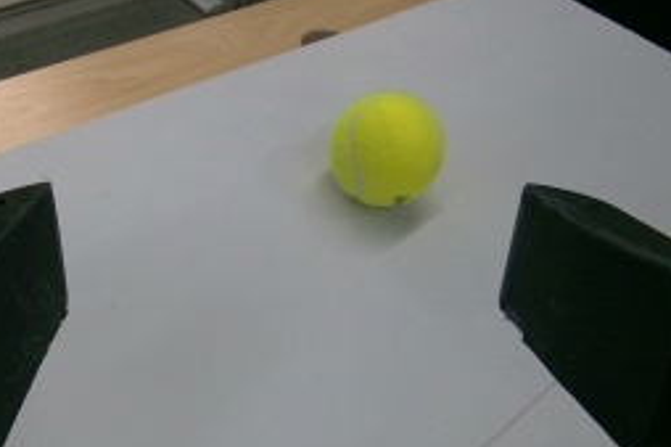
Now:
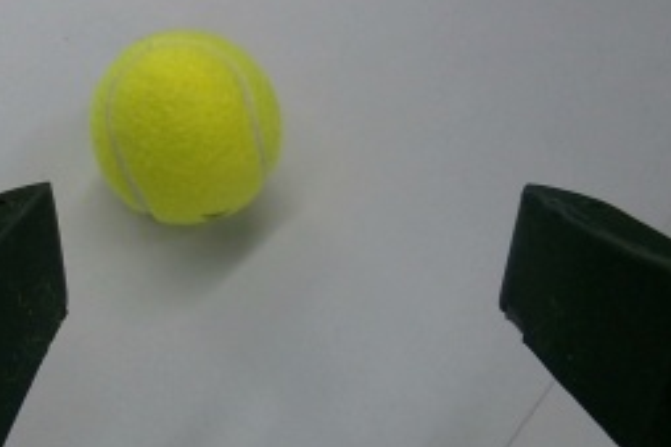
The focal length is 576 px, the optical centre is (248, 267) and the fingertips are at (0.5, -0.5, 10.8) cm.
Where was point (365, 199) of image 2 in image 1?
[490, 209]
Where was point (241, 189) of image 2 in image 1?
[421, 182]
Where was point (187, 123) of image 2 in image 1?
[400, 139]
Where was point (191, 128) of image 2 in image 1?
[402, 141]
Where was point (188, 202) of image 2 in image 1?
[391, 185]
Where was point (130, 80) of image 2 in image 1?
[368, 113]
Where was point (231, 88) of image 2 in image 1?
[424, 122]
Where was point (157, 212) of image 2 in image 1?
[365, 194]
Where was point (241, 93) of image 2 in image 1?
[429, 126]
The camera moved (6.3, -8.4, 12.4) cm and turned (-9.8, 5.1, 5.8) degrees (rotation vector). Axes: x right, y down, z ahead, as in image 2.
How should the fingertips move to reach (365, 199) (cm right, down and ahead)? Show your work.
In image 1: (490, 209)
Lens distortion: small
With the camera's turn undone = (490, 209) rotated by (9.8, -5.1, -5.8) degrees = (427, 88)
Shift in y = 88 − 199 = -111 px
Pixels from centre = 88 − 267 = -179 px
Depth = (focal length × move down − pixels from centre × move ahead) ÷ shift = (576 × (-8.4) − (-179) × 12.4) ÷ (-111) = (-4838.4 − (-2219.6)) ÷ (-111) = -2618.8 ÷ (-111) = 23.6 cm
Right of the camera = (x − centre x) × depth ÷ focal length = (365 − 248) × 23.6 ÷ 576 = 4.8 cm
Down from the camera = (y − centre y) × depth ÷ focal length = (199 − 267) × 23.6 ÷ 576 = -2.8 cm
Offset = (right, down, depth) − fingertips = (4.8, -2.8, 23.6) − (0.5, -0.5, 10.8) = (4.3, -2.3, 12.8) cm
Is that point where the fingertips would close? no
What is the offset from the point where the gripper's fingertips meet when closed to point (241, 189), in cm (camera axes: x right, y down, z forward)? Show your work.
In image 1: (421, 182)
Lens distortion: small
With the camera's turn undone = (421, 182) rotated by (9.8, -5.1, -5.8) degrees = (358, 66)
Shift in y = 66 − 189 = -123 px
Pixels from centre = 66 − 267 = -201 px
Depth = (focal length × move down − pixels from centre × move ahead) ÷ shift = (576 × (-8.4) − (-201) × 12.4) ÷ (-123) = (-4838.4 − (-2492.4)) ÷ (-123) = -2346 ÷ (-123) = 19.1 cm
Right of the camera = (x − centre x) × depth ÷ focal length = (241 − 248) × 19.1 ÷ 576 = -0.2 cm
Down from the camera = (y − centre y) × depth ÷ focal length = (189 − 267) × 19.1 ÷ 576 = -2.6 cm
Offset = (right, down, depth) − fingertips = (-0.2, -2.6, 19.1) − (0.5, -0.5, 10.8) = (-0.7, -2.1, 8.3) cm
Is that point where the fingertips would close? no
